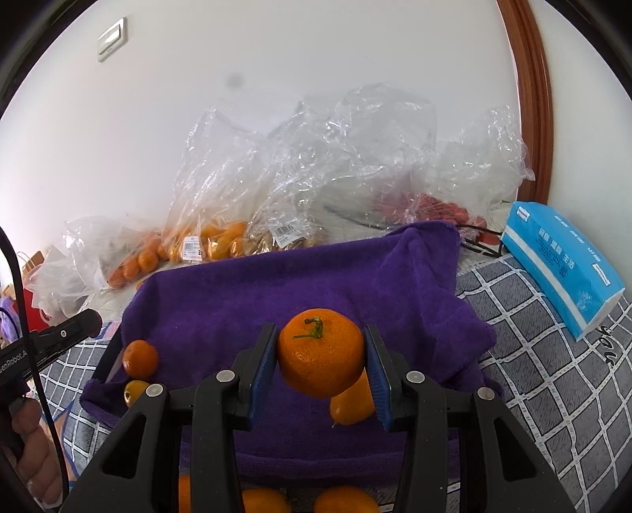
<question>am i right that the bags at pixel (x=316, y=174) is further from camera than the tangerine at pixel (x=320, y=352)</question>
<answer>yep</answer>
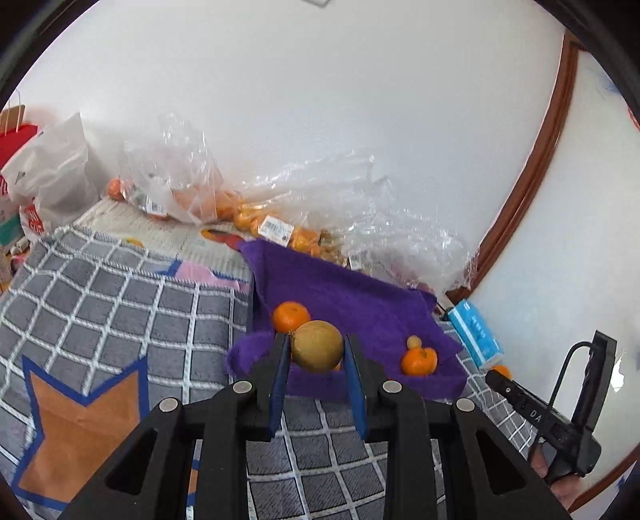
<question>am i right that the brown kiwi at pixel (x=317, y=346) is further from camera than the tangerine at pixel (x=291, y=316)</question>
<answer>nope</answer>
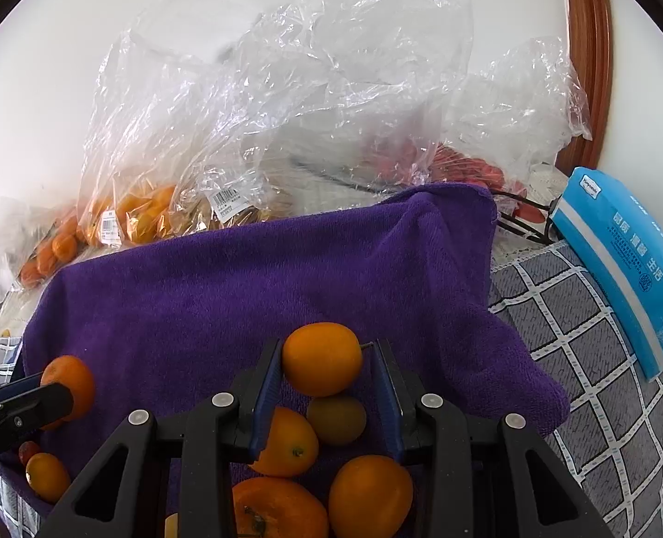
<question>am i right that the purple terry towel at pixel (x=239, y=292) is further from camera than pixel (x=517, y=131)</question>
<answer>nope</answer>
